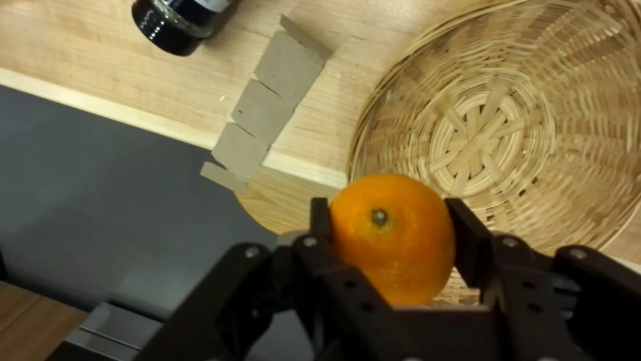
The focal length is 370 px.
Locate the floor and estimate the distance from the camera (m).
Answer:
(125,200), 1.788 m

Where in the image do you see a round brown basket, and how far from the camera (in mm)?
(478, 141), 279 mm

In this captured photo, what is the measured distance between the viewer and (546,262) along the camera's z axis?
121 mm

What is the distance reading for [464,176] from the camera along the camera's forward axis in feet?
0.953

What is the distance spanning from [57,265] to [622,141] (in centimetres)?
268.5

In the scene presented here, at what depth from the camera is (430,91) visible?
26.6cm

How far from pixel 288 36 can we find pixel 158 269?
2.012 metres

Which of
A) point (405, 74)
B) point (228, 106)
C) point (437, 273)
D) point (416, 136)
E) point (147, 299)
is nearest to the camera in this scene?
point (437, 273)

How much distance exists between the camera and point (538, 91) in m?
0.254

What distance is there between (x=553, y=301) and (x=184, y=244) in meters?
1.928

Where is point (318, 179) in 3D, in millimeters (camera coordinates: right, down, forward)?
(-3, -1, 334)

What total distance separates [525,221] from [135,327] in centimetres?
249.3

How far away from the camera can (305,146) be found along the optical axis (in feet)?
1.051

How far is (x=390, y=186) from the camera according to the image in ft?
0.491

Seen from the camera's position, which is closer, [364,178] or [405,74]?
[364,178]

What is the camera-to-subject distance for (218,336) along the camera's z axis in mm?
82

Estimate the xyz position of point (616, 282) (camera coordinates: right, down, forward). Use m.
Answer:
(0.082, 0.028, 0.102)

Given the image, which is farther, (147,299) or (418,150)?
(147,299)

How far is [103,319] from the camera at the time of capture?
2.223 meters
